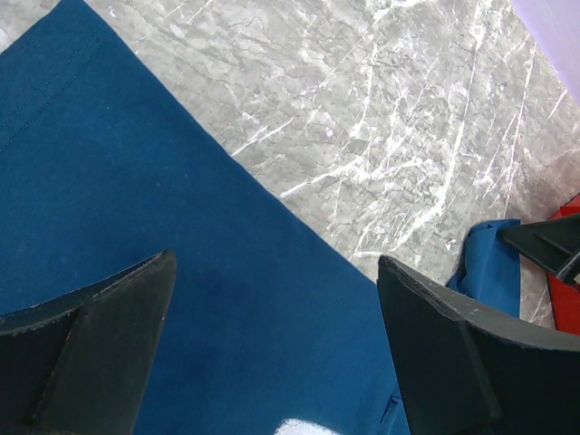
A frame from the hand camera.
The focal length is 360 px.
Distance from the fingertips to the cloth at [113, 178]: 11.4 centimetres.
